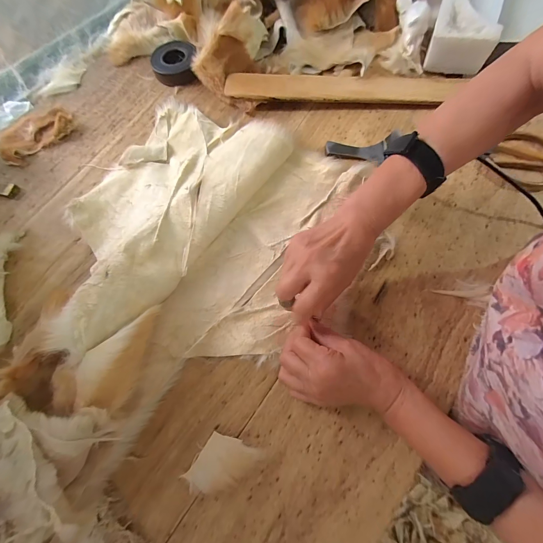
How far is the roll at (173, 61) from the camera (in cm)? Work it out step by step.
Edges: (173, 41), (173, 87)
True size ~ 8.3 cm
Apparent size = 87 - 41 = 46 px
Focal length ~ 270 px
Depth = focal length * true size / apparent size = 270 * 8.3 / 46 = 48.7 cm
